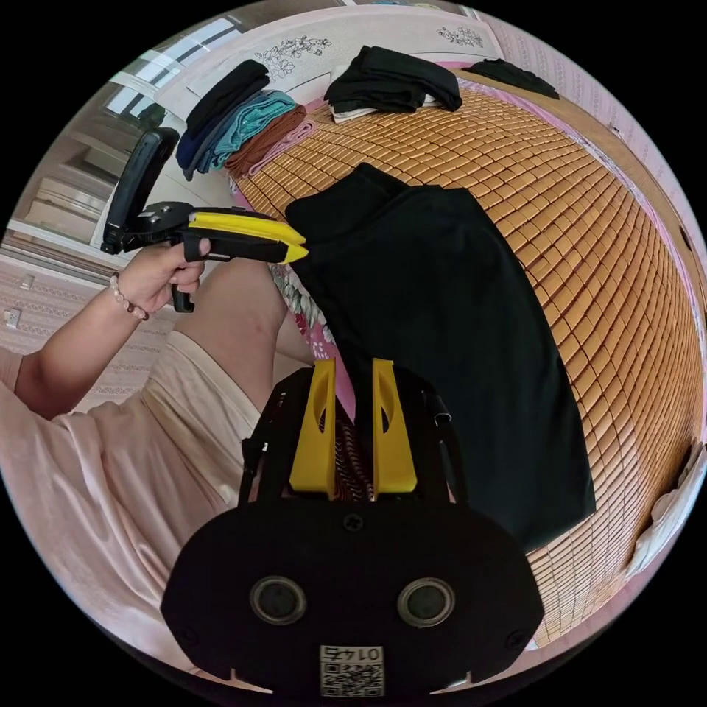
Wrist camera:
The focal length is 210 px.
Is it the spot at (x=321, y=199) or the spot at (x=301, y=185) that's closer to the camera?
The spot at (x=321, y=199).
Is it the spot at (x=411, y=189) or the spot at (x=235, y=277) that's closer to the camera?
The spot at (x=411, y=189).
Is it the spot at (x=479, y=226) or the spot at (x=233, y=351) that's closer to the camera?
The spot at (x=479, y=226).
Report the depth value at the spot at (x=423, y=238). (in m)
About 0.245 m.
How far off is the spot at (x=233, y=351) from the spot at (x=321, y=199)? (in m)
About 0.294 m.
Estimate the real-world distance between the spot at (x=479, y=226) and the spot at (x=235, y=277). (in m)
About 0.433 m.
